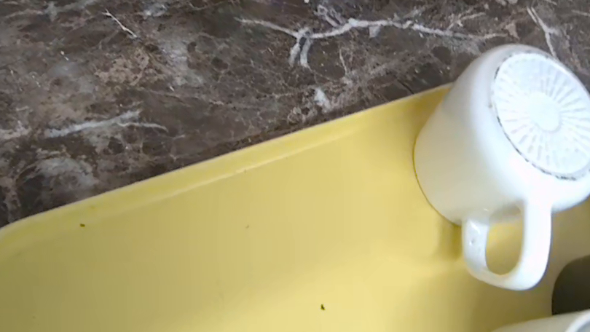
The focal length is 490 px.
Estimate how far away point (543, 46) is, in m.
0.44
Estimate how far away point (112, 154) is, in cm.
27.1
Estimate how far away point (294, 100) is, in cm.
32.6
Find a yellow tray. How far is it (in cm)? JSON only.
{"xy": [285, 295], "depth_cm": 26.7}
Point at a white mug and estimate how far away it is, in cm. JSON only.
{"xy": [513, 143], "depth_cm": 25.4}
